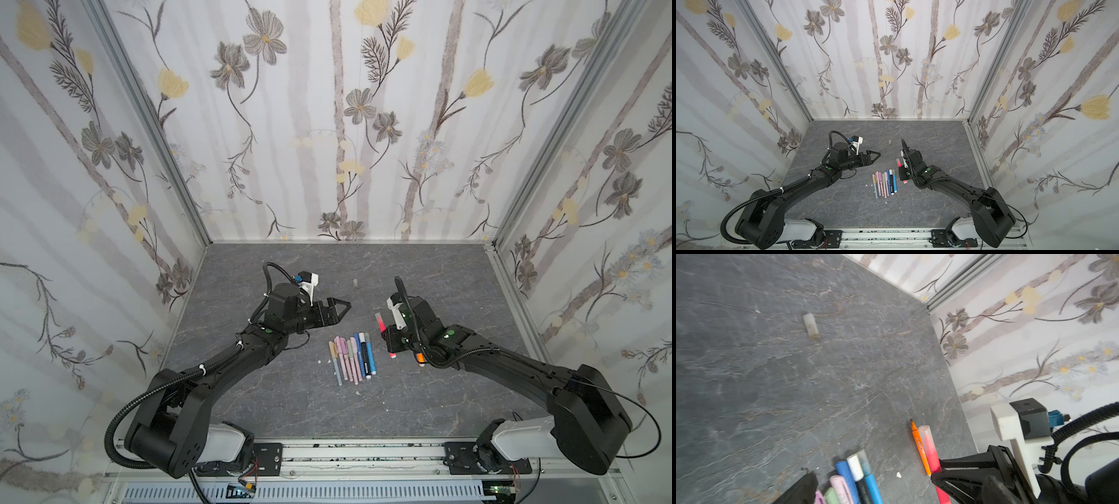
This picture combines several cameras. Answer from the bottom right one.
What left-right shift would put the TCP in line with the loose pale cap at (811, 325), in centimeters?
left by 13.4 cm
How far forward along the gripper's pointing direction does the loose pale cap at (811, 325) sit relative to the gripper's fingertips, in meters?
0.210 m
